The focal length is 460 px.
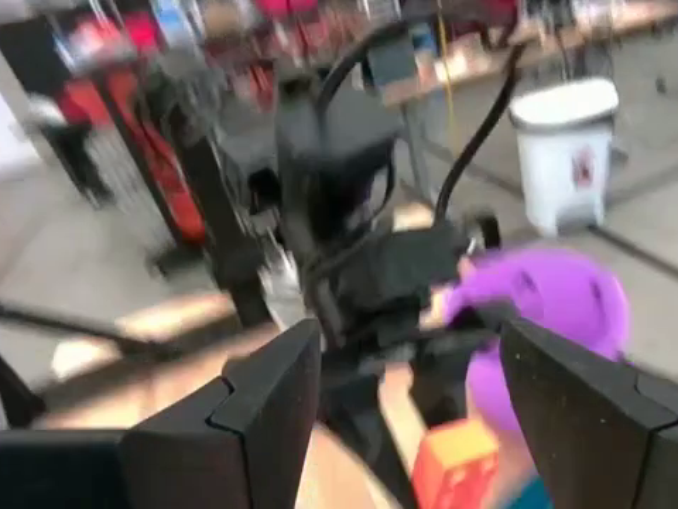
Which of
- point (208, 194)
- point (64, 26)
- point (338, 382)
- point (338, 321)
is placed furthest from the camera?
point (64, 26)

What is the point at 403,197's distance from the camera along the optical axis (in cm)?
300.5

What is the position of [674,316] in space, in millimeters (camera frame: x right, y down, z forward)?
(1227, 225, 1580)

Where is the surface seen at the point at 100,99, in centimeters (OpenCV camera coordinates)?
(-119.2, -77.7, 234.7)

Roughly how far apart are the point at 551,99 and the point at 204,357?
1.950 metres

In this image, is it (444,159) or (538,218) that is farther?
(444,159)

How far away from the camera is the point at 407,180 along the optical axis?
314.5 centimetres

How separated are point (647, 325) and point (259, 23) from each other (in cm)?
200.0

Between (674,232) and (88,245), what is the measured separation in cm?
376.7

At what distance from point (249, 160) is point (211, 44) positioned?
6.660 feet

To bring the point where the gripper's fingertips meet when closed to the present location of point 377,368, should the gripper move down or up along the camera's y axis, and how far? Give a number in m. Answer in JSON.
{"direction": "down", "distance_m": 0.043}

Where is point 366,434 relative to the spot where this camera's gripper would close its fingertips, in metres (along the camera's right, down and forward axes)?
(-0.003, 0.073, 0.124)

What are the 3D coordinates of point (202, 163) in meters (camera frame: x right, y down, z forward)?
(-0.167, -0.112, 0.572)

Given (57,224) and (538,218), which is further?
(57,224)

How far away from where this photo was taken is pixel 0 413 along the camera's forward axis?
0.647m

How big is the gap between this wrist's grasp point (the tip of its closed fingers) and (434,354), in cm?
15.9

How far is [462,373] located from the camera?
258mm

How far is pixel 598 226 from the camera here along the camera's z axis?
7.069 feet

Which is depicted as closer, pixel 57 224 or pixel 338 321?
pixel 338 321

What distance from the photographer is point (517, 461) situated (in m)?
0.448

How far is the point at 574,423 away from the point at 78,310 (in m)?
3.083

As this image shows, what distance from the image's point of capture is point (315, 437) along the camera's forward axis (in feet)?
1.778

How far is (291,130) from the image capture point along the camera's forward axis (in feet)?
0.767

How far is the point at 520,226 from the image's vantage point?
234.0 cm

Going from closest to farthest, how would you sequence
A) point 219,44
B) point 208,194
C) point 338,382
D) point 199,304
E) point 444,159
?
point 338,382
point 208,194
point 199,304
point 219,44
point 444,159

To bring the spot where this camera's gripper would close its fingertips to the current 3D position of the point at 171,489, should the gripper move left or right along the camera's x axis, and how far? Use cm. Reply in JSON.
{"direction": "left", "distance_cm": 3.2}

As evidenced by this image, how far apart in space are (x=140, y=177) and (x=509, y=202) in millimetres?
2103
